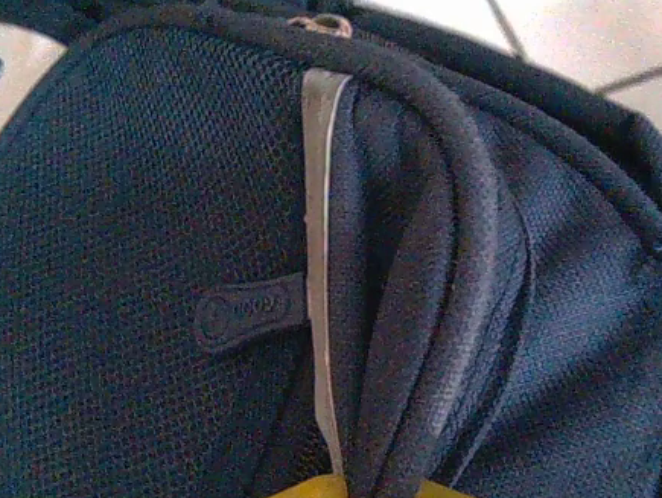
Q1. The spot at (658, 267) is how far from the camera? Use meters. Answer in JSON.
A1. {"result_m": 0.117}

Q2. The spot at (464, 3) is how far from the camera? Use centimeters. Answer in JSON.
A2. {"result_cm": 33.1}

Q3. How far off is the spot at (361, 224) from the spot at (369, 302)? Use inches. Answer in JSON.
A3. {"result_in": 0.5}

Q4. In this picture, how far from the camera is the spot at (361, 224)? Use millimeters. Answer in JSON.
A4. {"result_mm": 102}

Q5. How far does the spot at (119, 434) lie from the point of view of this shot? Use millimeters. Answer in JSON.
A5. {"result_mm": 125}

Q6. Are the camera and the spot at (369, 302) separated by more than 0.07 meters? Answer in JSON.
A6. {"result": true}

